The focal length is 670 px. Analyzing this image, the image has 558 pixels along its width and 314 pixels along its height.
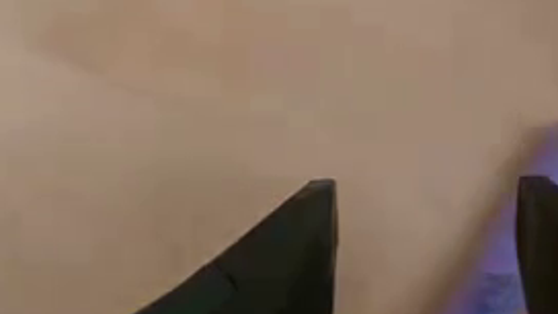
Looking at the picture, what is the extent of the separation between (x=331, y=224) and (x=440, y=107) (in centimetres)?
8.8

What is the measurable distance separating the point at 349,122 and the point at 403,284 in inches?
1.71

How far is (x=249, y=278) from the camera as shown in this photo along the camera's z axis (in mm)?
72

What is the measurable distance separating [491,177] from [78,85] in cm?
10.6

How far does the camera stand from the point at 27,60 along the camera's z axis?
0.159 meters

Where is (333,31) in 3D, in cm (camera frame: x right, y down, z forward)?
(1.4, -3.2, 16.7)

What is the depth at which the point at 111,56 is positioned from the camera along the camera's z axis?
0.527 ft

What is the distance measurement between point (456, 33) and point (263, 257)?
115 mm

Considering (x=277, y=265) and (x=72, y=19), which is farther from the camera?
(x=72, y=19)

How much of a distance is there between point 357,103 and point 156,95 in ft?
0.163

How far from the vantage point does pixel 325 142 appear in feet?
0.548

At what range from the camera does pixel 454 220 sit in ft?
0.562

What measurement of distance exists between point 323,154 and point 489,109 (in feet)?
0.154

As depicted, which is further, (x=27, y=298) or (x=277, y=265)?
(x=27, y=298)

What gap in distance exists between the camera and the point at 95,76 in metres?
0.160

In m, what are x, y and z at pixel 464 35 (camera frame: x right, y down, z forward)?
(0.050, -0.032, 0.171)

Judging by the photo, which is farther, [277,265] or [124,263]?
[124,263]

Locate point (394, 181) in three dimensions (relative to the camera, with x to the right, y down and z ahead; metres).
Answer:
(0.030, 0.006, 0.169)

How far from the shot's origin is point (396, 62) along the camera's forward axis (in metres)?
0.169

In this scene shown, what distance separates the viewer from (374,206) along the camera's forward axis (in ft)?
0.554

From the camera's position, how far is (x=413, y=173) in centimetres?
17.0
